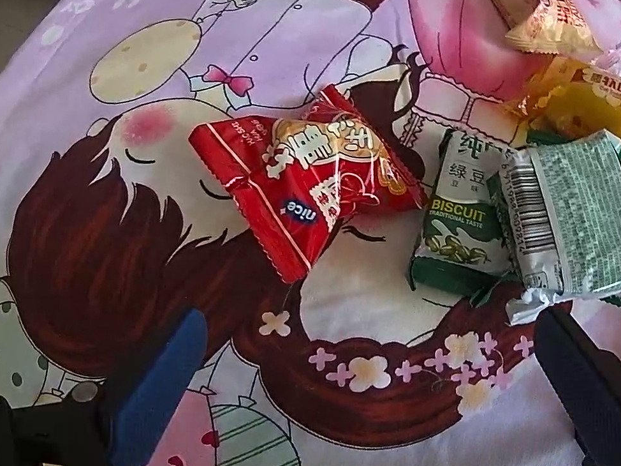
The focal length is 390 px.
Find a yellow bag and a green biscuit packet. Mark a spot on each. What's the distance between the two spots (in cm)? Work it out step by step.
Yellow bag: pixel (606, 109), depth ≈ 16.4 cm
Green biscuit packet: pixel (461, 218), depth ≈ 15.4 cm
Offset in the image plane ≈ 9.5 cm
Depth offset = 16.4 - 15.4 = 1.0 cm
Distance = √(offset in the image plane² + depth offset²) = √(9.5² + 1.0²) = 9.6 cm
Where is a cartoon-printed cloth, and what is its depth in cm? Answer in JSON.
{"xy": [127, 90], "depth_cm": 17.5}
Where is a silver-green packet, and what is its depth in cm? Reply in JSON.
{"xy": [574, 224], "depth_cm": 12.8}
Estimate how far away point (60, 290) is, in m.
0.137
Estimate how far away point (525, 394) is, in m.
0.150
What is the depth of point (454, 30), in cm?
21.8
